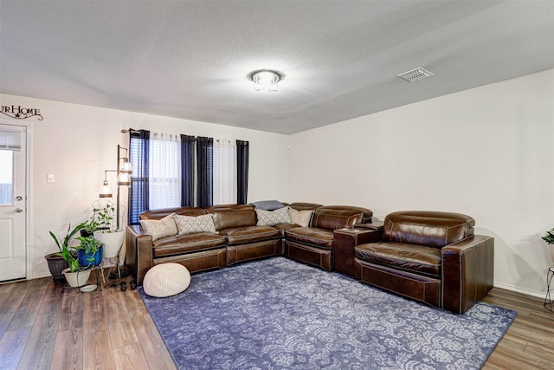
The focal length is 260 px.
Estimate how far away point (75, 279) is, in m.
3.297
